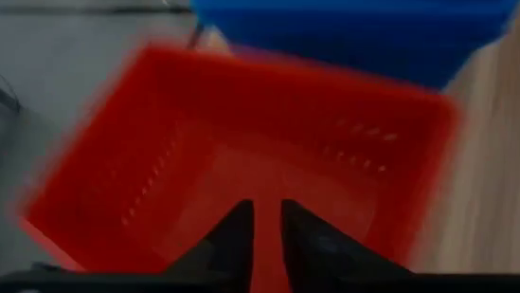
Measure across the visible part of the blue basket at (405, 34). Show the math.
Actual size ≈ 12.6 cm
Edge pixels: (227, 38), (496, 38)
Apparent size = 496 - 227 = 269 px
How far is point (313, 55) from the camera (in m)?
0.167
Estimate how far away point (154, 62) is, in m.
0.174
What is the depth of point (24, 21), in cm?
254.1
